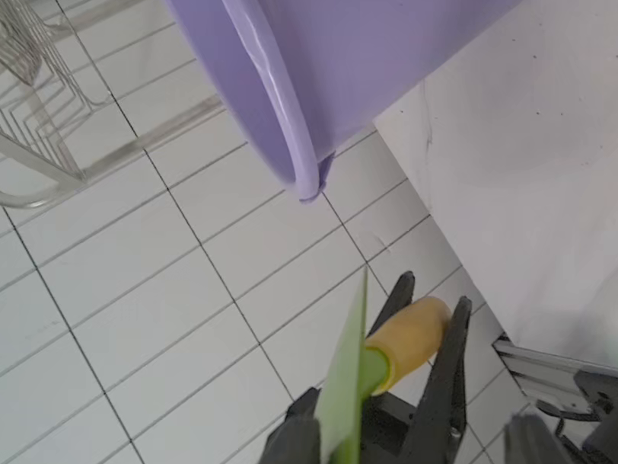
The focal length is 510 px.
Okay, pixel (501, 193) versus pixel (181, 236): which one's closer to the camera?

pixel (501, 193)

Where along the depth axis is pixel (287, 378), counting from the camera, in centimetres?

approximately 70.6 cm

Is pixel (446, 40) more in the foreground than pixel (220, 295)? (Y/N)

Y

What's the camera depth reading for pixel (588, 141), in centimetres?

approximately 30.5 cm

